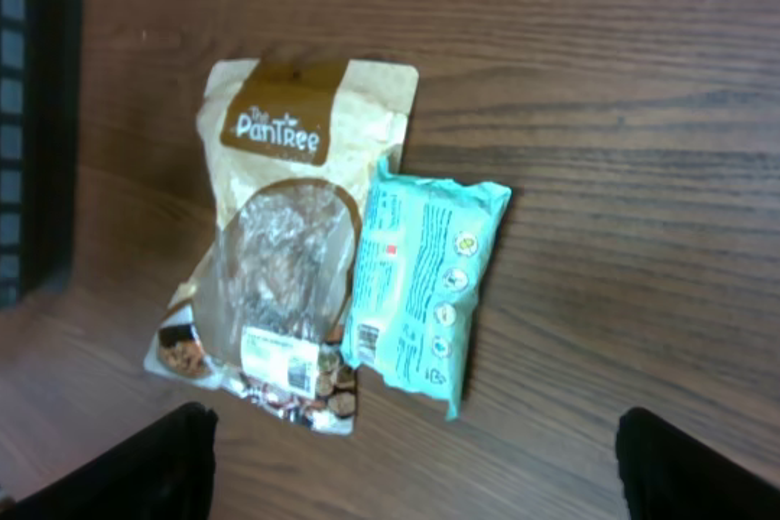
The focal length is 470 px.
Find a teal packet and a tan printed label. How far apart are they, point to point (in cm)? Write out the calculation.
Teal packet: at (434, 217), depth ≈ 23.3 cm
Tan printed label: at (279, 114), depth ≈ 27.5 cm
Offset in the image plane ≈ 11.1 cm
Depth offset = 27.5 − 23.3 = 4.2 cm
Straight-line distance = √(offset in the image plane² + depth offset²) = √(11.1² + 4.2²) = 11.9 cm
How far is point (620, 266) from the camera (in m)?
0.220
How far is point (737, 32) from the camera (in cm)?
19.1
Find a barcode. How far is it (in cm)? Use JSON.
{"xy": [369, 332], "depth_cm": 26.7}
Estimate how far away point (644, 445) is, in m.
0.084
